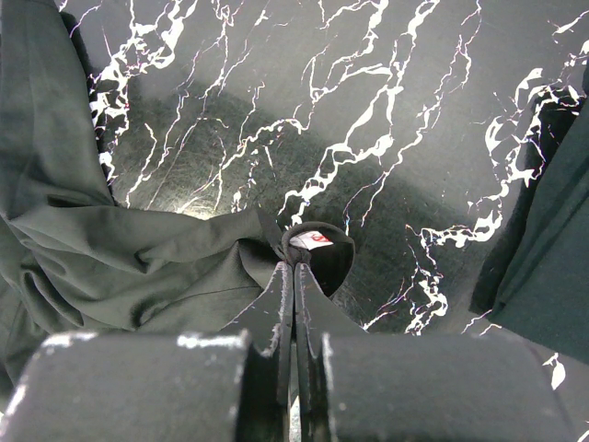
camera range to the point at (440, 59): 300 mm
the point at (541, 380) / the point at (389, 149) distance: 285 mm
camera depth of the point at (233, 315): 264 mm
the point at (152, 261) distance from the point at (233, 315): 87 mm
